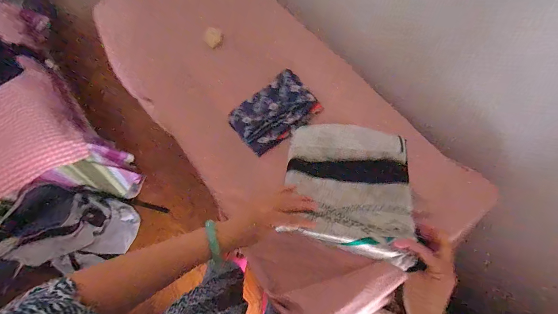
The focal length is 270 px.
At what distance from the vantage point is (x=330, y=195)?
505 mm

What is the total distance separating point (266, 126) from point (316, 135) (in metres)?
0.114

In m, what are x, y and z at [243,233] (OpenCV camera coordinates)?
(-0.061, 0.130, 0.469)

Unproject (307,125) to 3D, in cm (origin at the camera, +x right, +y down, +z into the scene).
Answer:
(6.1, -6.8, 59.6)

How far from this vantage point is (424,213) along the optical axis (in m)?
0.472

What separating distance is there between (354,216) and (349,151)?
139 millimetres

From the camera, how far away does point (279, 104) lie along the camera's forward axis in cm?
61.8

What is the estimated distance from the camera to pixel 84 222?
1.085 ft

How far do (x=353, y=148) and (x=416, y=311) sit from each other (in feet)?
0.960

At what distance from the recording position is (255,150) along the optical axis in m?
0.605

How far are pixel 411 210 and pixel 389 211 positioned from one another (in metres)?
0.036

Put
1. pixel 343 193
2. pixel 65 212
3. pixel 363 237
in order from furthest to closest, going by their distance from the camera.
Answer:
pixel 343 193
pixel 363 237
pixel 65 212

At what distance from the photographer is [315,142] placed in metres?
0.581

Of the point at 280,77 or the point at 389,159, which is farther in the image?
the point at 280,77

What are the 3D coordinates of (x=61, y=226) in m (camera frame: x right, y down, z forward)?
(-0.245, 0.078, 0.306)

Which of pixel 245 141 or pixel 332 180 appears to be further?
pixel 245 141

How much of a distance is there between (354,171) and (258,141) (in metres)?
0.217

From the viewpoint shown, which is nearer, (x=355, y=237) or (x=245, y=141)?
(x=355, y=237)

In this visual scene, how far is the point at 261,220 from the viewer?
0.483 metres

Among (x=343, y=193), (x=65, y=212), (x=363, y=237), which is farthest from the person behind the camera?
(x=343, y=193)

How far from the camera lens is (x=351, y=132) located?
22.26 inches

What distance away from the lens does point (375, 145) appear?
1.776 feet

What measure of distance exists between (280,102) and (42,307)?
50.2 centimetres
